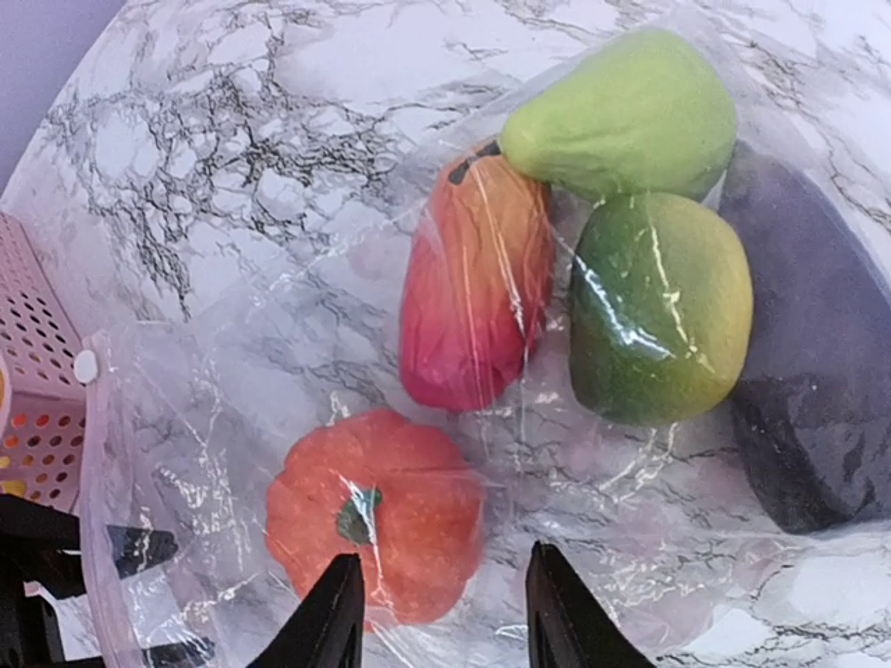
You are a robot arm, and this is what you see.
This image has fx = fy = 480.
- Camera's view: is leftward or rightward the way to push the green fruit at (660, 288) so it ends up touching the orange pumpkin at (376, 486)?
- Leftward.
- With pixel x growing to the right, is the x of the green fruit at (660, 288) minus the x of the red fruit at (481, 265) negative or positive?
- Positive.
- To crop the green fruit at (660, 288) out of the photo while keeping the orange pumpkin, which edge should you trim from: bottom or top?
- Top.
- In standard image coordinates, is the x value of the basket at (45, 402) greater than half the image width?
- No.
- If this photo were rotated 180 degrees, which would then sit nearer the bottom edge, the orange pumpkin or the red fruit at (481, 265)?
- The red fruit.
